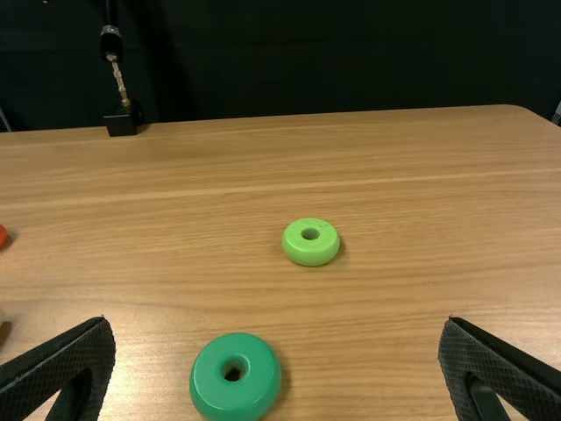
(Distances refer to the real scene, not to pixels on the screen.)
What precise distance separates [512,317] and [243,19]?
2.024ft

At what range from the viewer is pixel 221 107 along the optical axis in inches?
28.19

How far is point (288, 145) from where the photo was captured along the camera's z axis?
51.0 cm

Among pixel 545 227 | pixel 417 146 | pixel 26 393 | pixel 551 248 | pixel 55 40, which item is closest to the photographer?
pixel 26 393

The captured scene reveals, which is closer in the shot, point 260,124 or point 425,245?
point 425,245

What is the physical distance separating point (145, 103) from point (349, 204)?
530 mm

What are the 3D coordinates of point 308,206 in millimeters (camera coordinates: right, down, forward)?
(37, -6, 384)

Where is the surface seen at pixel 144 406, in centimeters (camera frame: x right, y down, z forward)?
(-8.4, 12.5, 21.6)

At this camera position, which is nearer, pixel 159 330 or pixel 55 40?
pixel 159 330

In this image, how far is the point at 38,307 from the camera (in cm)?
28.4

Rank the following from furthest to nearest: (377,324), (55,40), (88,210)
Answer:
(55,40)
(88,210)
(377,324)

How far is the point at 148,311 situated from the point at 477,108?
627 mm

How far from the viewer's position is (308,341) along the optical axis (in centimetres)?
24.9

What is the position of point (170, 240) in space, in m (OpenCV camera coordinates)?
(-0.106, 0.029, 0.346)

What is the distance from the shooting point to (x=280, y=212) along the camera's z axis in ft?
1.237

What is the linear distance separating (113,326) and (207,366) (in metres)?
0.099

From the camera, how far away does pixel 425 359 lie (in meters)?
0.235

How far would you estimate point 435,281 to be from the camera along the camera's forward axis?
28.9cm

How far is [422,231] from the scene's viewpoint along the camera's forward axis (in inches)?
13.45

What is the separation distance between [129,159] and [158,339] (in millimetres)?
321

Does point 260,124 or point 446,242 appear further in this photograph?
point 260,124

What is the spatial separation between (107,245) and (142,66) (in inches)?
18.33

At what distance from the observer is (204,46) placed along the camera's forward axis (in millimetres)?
648
